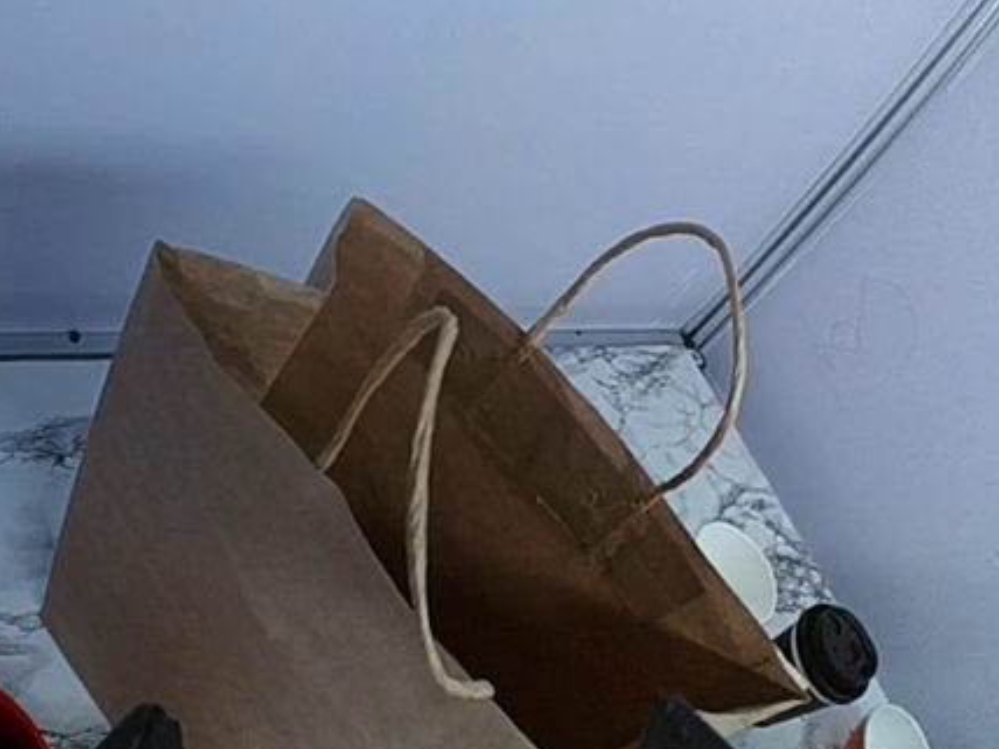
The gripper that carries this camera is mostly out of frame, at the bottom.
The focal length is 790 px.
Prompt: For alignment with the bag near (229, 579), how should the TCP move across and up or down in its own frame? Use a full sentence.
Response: In the end effector's frame, pointing the fingers straight at the bag near (229, 579) calls for a shift of 2.3 inches to the left and 3.5 inches down.

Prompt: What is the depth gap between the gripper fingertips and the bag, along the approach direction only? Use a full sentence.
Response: Measured along the approach axis, the fingertips are short of the bag by 5.0 inches.

